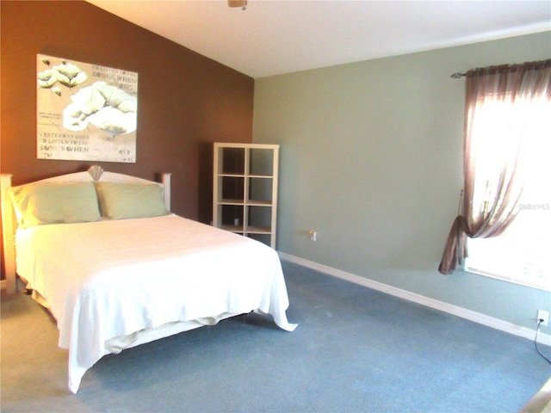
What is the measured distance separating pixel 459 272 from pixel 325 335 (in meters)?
1.30

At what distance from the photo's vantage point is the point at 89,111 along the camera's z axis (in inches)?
131

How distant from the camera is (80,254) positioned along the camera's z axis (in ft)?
6.86

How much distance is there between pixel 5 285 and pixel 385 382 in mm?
3130

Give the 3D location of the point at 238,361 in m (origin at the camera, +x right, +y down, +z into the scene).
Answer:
(-0.22, 0.94, 2.11)

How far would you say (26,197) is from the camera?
2805mm

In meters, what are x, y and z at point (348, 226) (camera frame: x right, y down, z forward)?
(0.77, 0.21, 3.69)

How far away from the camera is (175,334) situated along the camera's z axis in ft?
7.42

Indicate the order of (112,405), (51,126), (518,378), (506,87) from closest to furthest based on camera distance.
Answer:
(112,405) < (518,378) < (506,87) < (51,126)

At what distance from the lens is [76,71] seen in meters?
3.21

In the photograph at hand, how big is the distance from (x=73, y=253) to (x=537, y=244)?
3.15 meters

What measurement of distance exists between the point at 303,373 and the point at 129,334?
3.29 feet

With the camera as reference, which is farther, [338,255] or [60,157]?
[338,255]

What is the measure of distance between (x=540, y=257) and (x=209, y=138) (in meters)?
3.50

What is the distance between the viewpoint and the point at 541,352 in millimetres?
2385

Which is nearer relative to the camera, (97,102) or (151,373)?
(151,373)

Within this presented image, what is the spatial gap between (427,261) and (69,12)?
12.8 feet

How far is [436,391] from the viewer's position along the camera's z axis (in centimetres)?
193

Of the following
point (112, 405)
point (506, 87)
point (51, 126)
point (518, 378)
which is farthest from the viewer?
point (51, 126)

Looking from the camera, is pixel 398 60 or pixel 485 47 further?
pixel 398 60

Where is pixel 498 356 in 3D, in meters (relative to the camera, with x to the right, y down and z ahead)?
(1.48, 1.00, 2.31)

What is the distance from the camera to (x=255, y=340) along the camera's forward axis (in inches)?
93.4

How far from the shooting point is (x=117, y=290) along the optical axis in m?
1.82
